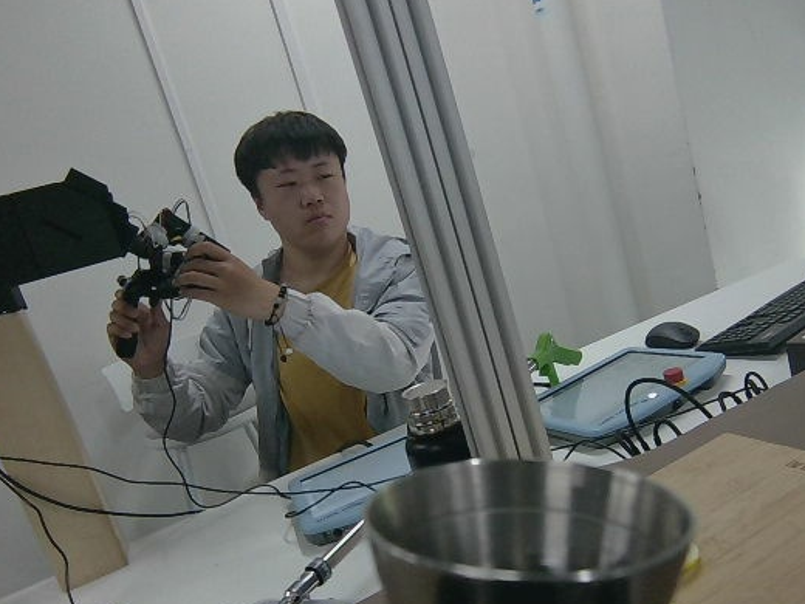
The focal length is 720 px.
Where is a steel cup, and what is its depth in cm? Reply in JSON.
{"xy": [482, 581], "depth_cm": 8.2}
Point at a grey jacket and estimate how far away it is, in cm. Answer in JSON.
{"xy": [376, 344], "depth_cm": 120.9}
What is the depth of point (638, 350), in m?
1.26
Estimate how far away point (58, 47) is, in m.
2.09
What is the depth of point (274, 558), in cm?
93.9
